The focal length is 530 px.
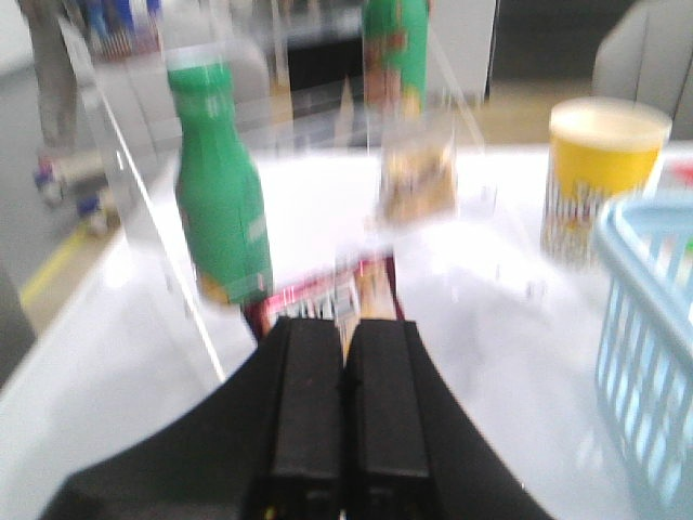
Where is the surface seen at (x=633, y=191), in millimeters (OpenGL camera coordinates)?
(307, 48, -574)

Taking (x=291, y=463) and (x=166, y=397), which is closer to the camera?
(x=291, y=463)

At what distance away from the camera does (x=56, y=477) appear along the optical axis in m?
0.437

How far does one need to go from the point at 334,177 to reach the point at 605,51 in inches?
36.67

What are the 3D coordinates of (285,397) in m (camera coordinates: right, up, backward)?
(-0.010, -0.026, -0.086)

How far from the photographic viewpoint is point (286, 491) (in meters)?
0.070

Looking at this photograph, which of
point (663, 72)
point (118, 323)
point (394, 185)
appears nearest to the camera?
point (394, 185)

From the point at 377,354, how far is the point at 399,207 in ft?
1.381

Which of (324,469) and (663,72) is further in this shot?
(663,72)

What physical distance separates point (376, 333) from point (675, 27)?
149.8cm

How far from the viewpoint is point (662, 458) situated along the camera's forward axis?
0.363 meters

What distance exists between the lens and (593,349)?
53.5 centimetres

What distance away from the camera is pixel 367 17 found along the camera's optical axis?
0.525 meters

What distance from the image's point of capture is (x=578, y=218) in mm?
604

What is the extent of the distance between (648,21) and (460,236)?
0.976 meters

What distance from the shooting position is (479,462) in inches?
2.87

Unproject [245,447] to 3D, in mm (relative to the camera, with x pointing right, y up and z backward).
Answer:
(-13, -28, -70)

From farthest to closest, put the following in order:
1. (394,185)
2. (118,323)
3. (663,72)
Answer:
(663,72) → (118,323) → (394,185)

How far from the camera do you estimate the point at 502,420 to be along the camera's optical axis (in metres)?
0.467

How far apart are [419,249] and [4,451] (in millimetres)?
483

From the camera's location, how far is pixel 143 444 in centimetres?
6.9

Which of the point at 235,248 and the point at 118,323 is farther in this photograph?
the point at 118,323

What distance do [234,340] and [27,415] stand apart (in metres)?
0.196
